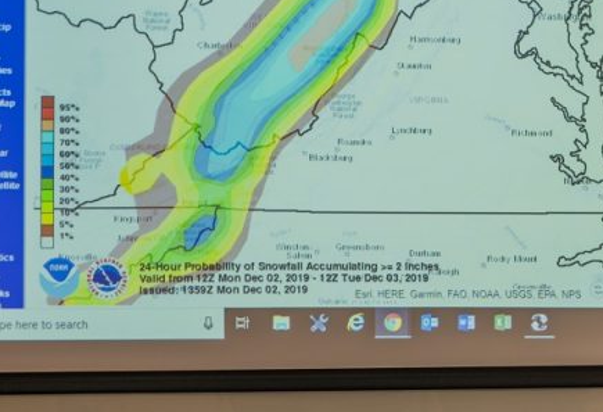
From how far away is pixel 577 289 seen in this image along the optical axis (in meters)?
2.46

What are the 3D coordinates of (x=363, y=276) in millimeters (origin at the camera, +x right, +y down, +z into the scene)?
(157, 176, 2472)

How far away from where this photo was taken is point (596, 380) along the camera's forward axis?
8.05 feet

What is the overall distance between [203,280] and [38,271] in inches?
15.8

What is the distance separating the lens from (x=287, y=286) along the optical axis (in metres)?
2.48

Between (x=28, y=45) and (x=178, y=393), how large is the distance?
0.93 meters

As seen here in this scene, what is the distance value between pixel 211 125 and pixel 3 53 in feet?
1.74

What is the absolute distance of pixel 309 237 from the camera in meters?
2.47

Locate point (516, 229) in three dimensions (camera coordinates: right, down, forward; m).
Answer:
(0.54, 0.06, 2.45)

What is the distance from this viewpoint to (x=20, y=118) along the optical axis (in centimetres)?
248

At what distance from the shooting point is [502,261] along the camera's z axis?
245 cm

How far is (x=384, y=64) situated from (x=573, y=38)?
484 mm

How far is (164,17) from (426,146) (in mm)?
725

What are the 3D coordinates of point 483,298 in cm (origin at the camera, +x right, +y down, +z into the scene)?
(46, 23, 246)

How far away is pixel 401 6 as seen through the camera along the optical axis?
245cm

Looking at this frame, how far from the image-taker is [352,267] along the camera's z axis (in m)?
2.47

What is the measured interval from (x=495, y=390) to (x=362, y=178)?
0.63 meters

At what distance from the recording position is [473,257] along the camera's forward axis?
2.45 metres
